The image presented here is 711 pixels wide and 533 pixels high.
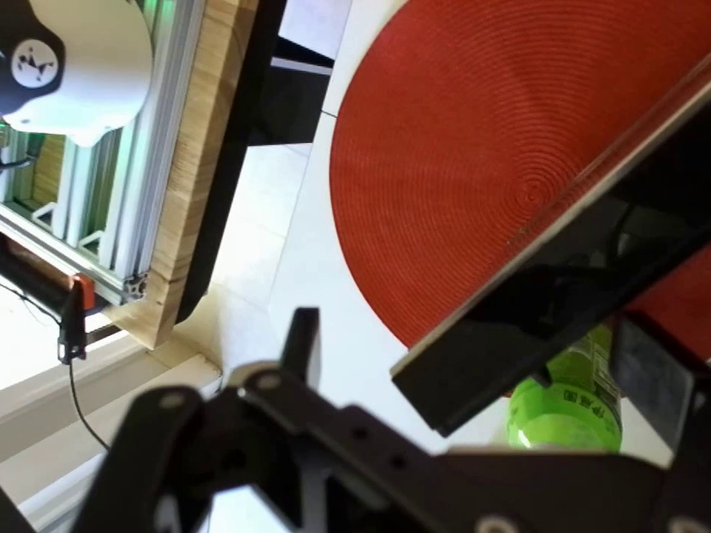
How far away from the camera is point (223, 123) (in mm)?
580

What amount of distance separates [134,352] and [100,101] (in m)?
1.258

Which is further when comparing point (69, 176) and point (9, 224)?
point (9, 224)

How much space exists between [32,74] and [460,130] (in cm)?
34.8

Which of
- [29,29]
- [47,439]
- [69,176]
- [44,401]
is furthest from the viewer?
[44,401]

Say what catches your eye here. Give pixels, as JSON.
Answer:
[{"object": "door", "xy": [521, 312]}]

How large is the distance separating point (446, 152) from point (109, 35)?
31.4 centimetres

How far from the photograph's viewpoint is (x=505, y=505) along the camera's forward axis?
0.074 meters

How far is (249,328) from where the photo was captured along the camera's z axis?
62.21 inches

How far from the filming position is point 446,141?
46.1 cm

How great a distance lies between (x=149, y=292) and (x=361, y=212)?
11.57 inches

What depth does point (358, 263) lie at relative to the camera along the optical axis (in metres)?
0.524

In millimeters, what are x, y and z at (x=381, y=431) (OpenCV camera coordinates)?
(4, 28, 92)

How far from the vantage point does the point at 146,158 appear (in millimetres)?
559

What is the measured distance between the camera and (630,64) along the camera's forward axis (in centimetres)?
39.2

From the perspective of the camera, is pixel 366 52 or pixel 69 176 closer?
pixel 366 52

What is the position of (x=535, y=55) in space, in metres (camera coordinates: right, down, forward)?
(0.139, -0.163, 0.417)

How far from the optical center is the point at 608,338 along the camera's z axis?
403mm
